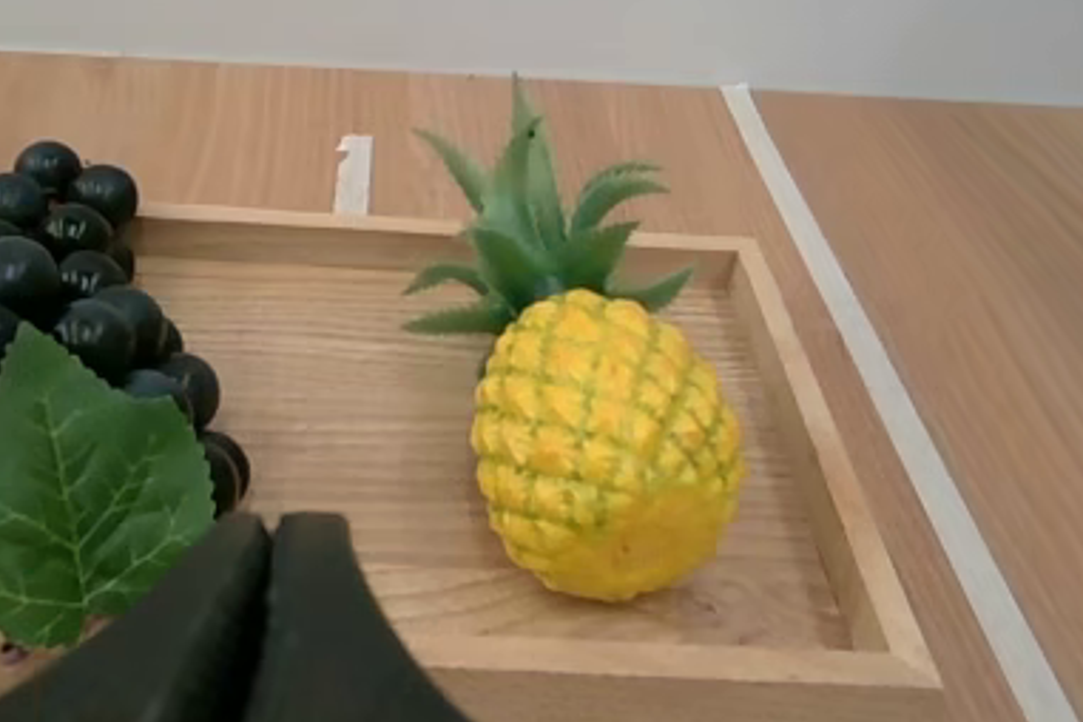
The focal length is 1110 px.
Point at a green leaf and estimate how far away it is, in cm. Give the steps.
Location: (72, 490)
Edge pixels: (0, 632), (132, 396)
Size in the image = √((132 - 0)² + (632 - 396)²) = 270 px
Physical size ≈ 5.1 cm
Depth = focal length · physical size / size in the image = 1110 · 5.1 / 270 = 21.0 cm
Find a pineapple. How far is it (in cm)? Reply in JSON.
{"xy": [604, 424], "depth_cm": 22.2}
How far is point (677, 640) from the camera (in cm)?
24.6
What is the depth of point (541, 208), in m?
0.287
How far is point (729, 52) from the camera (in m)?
0.479
